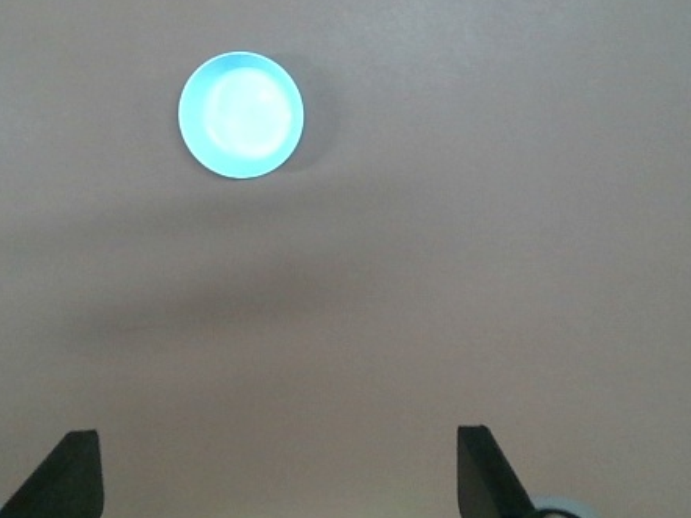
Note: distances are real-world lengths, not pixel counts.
The direct distance between the point at (313, 268) and the point at (297, 8) works out to 26.1 centimeters.
The direct distance between the point at (299, 110) and the point at (557, 235) works out to 29.1 centimeters.
The direct distance between the point at (10, 473) and the point at (11, 185) works out to 33.5 centimeters.
Seen from the camera, the point at (299, 110) lies at a depth of 57.3 centimeters.
The camera sees the point at (10, 473) at a depth of 69.4 centimeters.
The z-distance from the camera to the point at (297, 8) is 57.0 centimeters.
